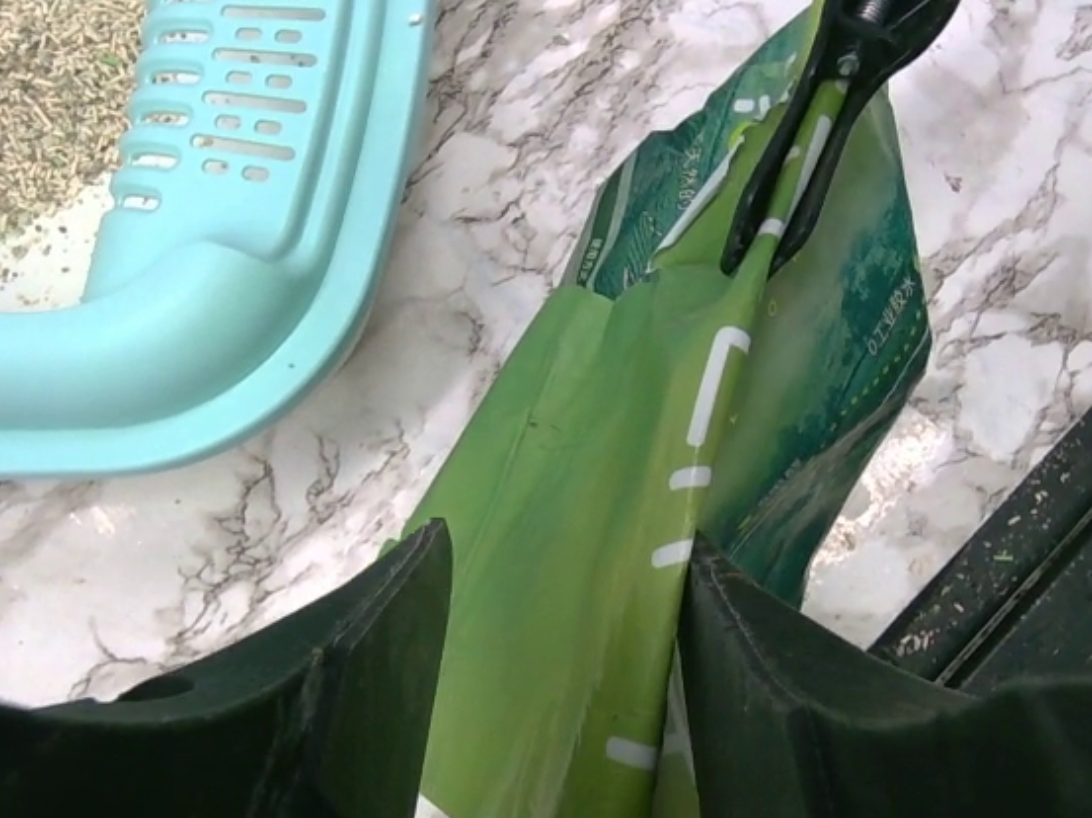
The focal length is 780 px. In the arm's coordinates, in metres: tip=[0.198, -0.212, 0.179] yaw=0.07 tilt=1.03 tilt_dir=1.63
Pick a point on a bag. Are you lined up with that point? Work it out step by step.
Bag: pixel (569, 459)
Spot straight below the gripper: (560, 545)
Error right in the picture: about 0.002 m
Error up in the picture: about 0.017 m
Picture right, in the arm's axes = (cos(yaw), sin(yaw)) = (cos(0.07), sin(0.07)) = (0.998, 0.070)
Picture up, in the arm's axes = (-sin(yaw), cos(yaw)) = (-0.070, 0.998)
Move = error right * picture right + error up * picture up = 0.002 * (0.998, 0.070) + 0.017 * (-0.070, 0.998) = (0.001, 0.017) m
Goal = tip + move = (0.198, -0.212) + (0.001, 0.017) = (0.199, -0.195) m
Distance to move = sqrt(0.001^2 + 0.017^2) = 0.017 m
Lined up (within 0.02 m)? 0.017 < 0.02, so yes
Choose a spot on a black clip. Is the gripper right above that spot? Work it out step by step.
Black clip: pixel (854, 34)
Spot straight below the gripper: (560, 545)
Error right in the picture: about 0.053 m
Error up in the picture: about 0.090 m
Picture right, in the arm's axes = (cos(yaw), sin(yaw)) = (cos(0.07), sin(0.07)) = (0.998, 0.070)
Picture up, in the arm's axes = (-sin(yaw), cos(yaw)) = (-0.070, 0.998)
Move = error right * picture right + error up * picture up = 0.053 * (0.998, 0.070) + 0.090 * (-0.070, 0.998) = (0.047, 0.094) m
Goal = tip + move = (0.198, -0.212) + (0.047, 0.094) = (0.245, -0.118) m
Distance to move = sqrt(0.047^2 + 0.094^2) = 0.105 m
Lined up (within 0.02 m)? 0.105 >= 0.02, so no
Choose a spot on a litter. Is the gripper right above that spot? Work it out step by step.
Litter: pixel (36, 64)
Spot straight below the gripper: (560, 545)
Error right in the picture: about -0.216 m
Error up in the picture: about 0.198 m
Picture right, in the arm's axes = (cos(yaw), sin(yaw)) = (cos(0.07), sin(0.07)) = (0.998, 0.070)
Picture up, in the arm's axes = (-sin(yaw), cos(yaw)) = (-0.070, 0.998)
Move = error right * picture right + error up * picture up = -0.216 * (0.998, 0.070) + 0.198 * (-0.070, 0.998) = (-0.229, 0.182) m
Goal = tip + move = (0.198, -0.212) + (-0.229, 0.182) = (-0.031, -0.030) m
Distance to move = sqrt((-0.229)^2 + 0.182^2) = 0.293 m
Lined up (within 0.02 m)? 0.293 >= 0.02, so no
